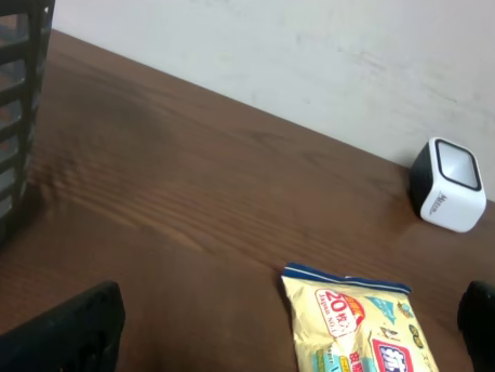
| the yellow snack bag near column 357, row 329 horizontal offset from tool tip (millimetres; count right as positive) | +53 |
